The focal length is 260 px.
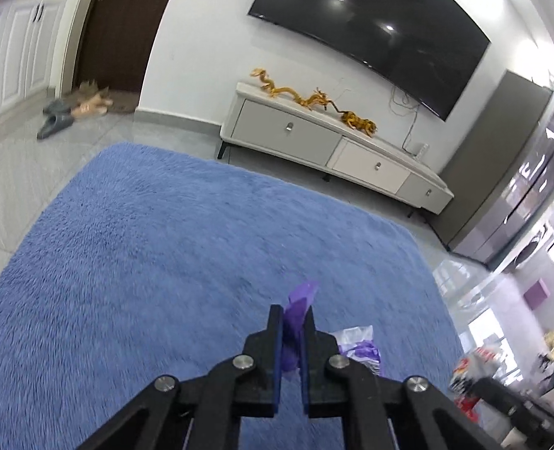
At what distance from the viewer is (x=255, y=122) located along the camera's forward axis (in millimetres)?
1282

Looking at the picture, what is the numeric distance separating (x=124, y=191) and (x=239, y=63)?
1.36m

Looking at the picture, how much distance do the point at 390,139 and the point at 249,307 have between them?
1.88 metres

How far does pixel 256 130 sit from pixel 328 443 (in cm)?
136.1

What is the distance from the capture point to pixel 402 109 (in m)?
1.56

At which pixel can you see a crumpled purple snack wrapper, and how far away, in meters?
(301, 300), 0.108 meters

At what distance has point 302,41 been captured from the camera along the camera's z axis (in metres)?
1.22

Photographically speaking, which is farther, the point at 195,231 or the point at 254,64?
the point at 254,64

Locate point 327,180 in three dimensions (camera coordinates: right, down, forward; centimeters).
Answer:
(34.6, -31.3, 172.4)

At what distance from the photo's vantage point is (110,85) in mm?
1604

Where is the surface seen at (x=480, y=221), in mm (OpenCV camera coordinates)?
(1582, -62, 1525)

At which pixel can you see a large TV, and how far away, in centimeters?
(374, 45), 118.7 centimeters

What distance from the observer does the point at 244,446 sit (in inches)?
5.03

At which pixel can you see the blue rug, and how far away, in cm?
[162, 248], 23.5 cm

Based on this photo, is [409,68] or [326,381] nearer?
[326,381]

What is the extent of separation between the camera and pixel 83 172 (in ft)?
0.87

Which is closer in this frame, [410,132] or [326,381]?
[326,381]

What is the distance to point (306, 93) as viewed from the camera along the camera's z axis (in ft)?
4.75

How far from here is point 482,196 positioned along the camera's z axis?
4.980 feet

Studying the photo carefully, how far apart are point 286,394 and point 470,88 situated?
7.715 feet

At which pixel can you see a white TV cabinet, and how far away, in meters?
(328, 148), 1.438 meters
